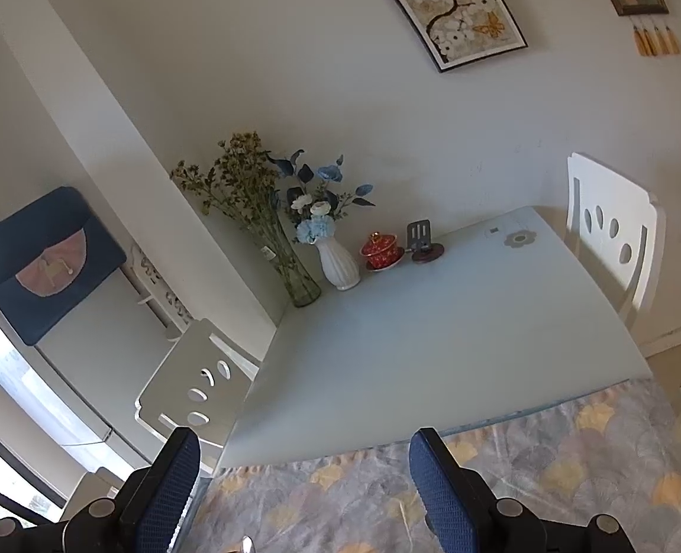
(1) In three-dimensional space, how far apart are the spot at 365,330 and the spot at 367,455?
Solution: around 0.347 meters
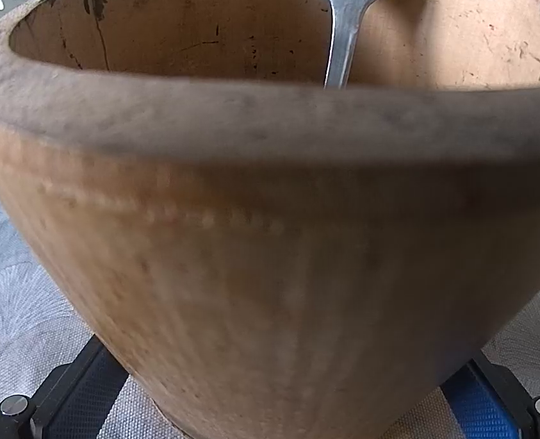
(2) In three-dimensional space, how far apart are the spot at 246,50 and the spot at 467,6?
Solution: around 0.053 meters
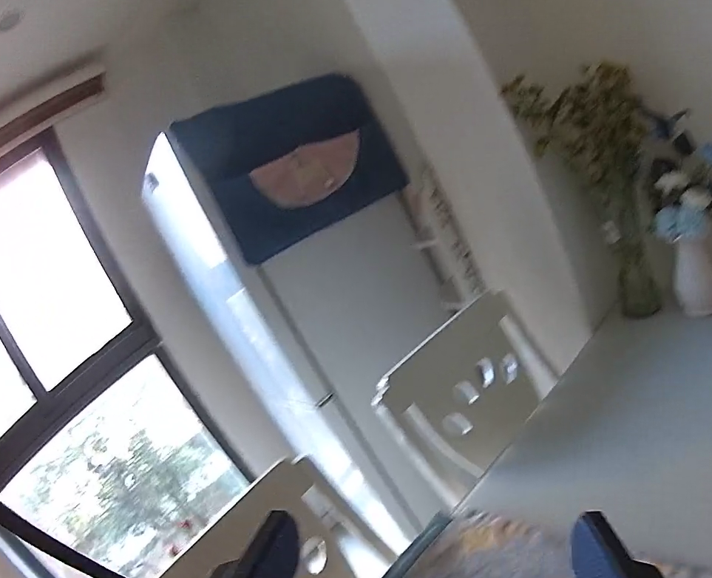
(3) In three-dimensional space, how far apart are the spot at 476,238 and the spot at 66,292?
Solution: around 1.452 meters
